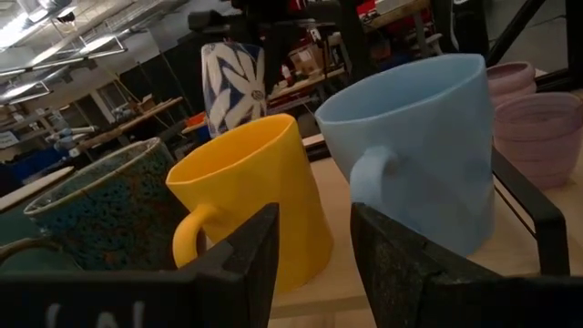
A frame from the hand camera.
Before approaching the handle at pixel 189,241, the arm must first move 6.3 centimeters left and 3.1 centimeters down.
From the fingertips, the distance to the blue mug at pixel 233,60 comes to 24.3 centimeters.
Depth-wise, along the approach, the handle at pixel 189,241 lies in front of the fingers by 3.0 centimeters.
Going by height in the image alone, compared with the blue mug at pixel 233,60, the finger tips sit lower.
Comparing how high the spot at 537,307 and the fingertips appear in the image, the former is lower.
